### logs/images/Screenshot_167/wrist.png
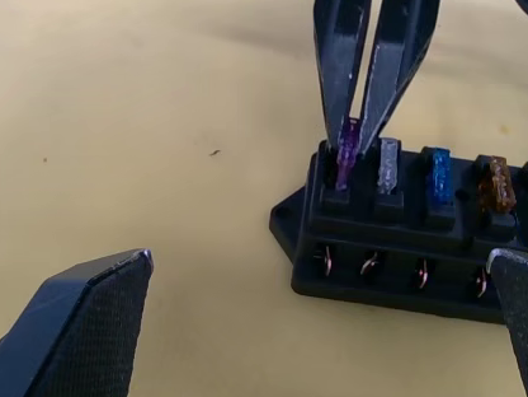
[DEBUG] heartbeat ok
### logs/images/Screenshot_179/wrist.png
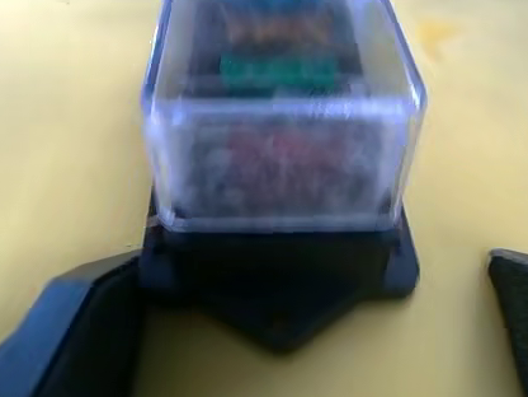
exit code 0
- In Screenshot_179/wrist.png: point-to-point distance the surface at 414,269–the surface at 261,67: 5 cm
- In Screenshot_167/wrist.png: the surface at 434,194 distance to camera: 15 cm
